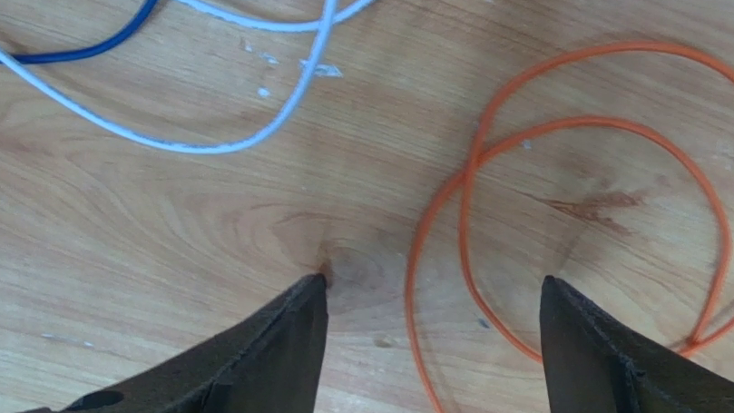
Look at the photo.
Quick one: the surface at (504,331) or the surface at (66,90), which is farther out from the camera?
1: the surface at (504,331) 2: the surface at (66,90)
1
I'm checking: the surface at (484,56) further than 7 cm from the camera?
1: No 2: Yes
2
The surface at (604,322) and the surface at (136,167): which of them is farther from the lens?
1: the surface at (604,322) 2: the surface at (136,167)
2
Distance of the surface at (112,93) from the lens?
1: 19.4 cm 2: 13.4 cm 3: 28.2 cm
2
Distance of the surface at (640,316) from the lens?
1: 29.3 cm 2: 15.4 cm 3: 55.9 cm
2
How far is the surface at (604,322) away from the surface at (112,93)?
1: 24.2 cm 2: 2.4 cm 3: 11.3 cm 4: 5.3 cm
3
